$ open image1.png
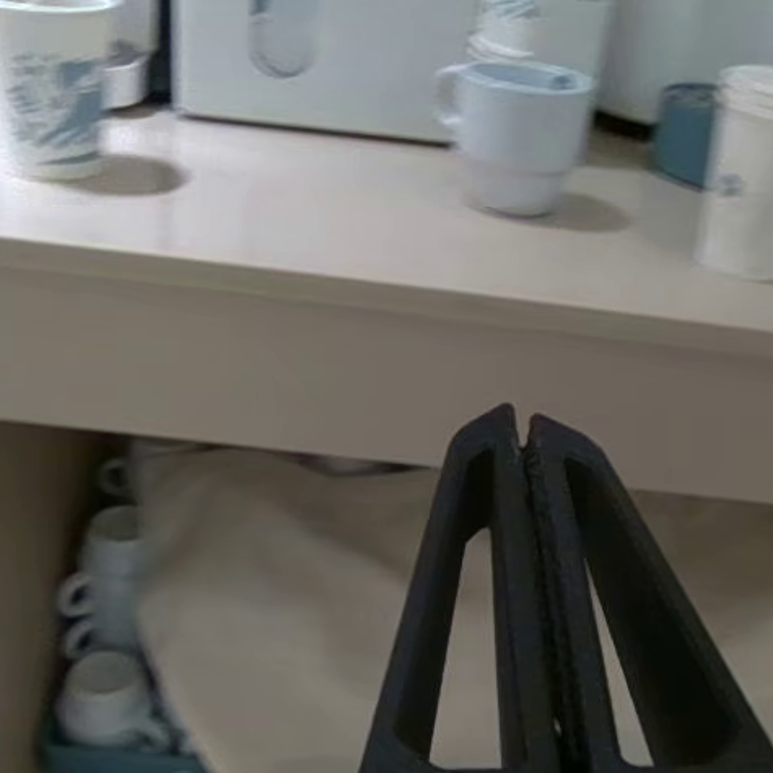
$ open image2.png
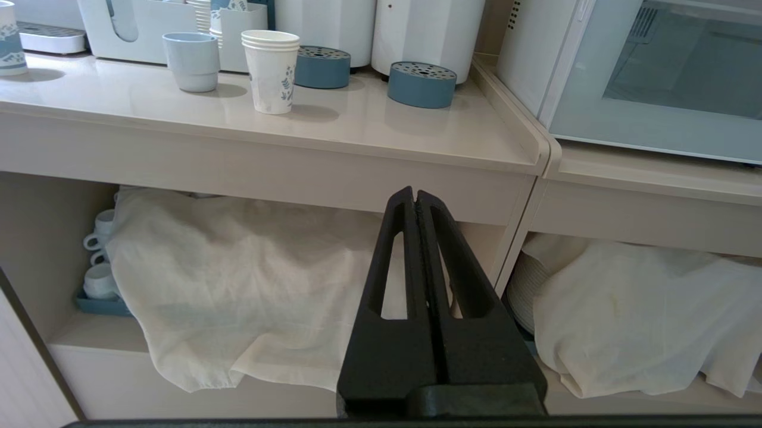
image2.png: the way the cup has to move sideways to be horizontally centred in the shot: right.
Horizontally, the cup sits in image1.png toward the right.
